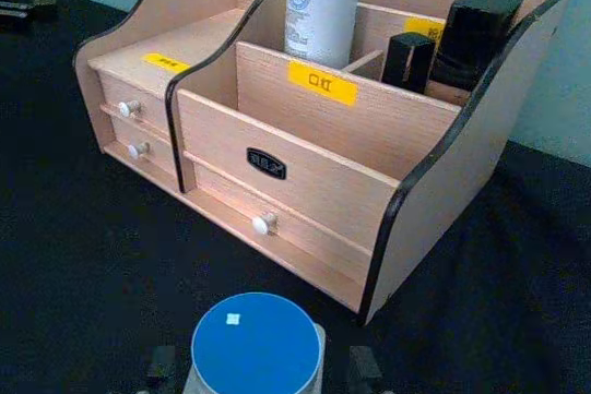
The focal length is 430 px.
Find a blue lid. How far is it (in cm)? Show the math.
Position in the image: (256, 344)
Edges: (192, 358), (319, 340)
Apparent size = sqrt((319 - 192)**2 + (358 - 340)**2) = 128 px
Real size ~ 5.1 cm
Depth = focal length * real size / apparent size = 430 * 5.1 / 128 = 17.1 cm
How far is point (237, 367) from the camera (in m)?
0.17
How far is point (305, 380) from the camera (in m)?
0.16
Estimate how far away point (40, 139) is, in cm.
41.6
